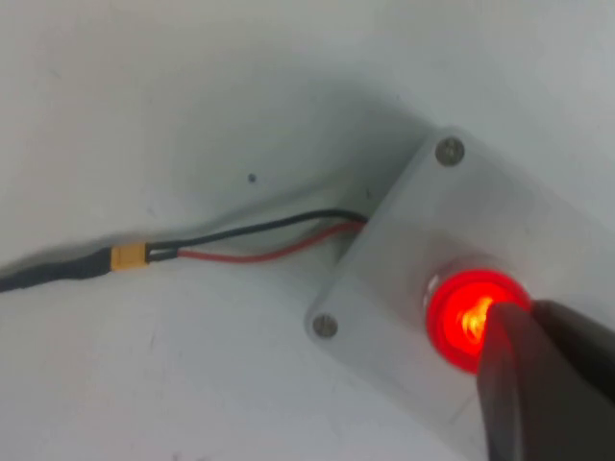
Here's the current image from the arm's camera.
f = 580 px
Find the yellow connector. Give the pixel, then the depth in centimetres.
x=128, y=258, 24.9 centimeters
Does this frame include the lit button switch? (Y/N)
Y.
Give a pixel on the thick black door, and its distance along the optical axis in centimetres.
I'd need a view that shows the thick black door, and this one doesn't.
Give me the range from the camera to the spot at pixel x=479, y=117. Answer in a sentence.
I'd estimate 21.8 centimeters.
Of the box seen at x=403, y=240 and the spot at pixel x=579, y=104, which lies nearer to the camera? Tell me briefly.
Should be the box seen at x=403, y=240.
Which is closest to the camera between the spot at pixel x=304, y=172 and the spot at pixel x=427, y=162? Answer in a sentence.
The closer one is the spot at pixel x=427, y=162.
